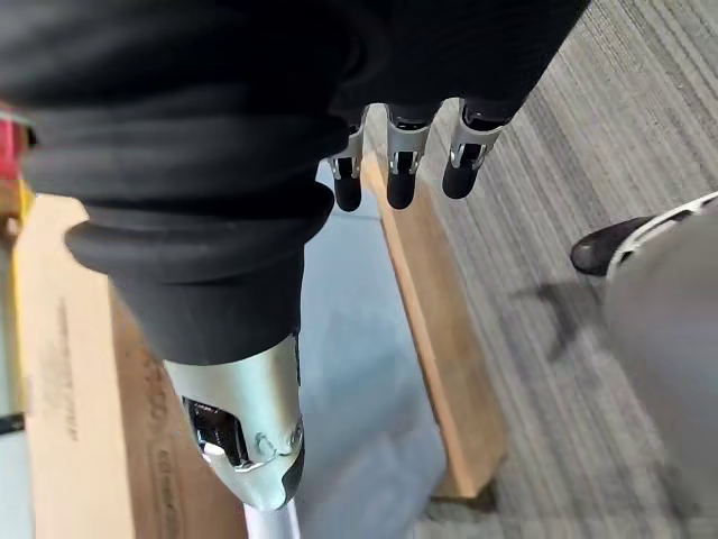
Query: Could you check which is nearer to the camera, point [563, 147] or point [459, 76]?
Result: point [459, 76]
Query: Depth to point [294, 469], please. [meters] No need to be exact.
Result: 0.08
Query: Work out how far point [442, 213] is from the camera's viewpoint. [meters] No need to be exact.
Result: 0.64
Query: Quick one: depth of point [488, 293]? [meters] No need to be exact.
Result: 0.59
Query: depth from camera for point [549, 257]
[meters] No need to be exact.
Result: 0.54
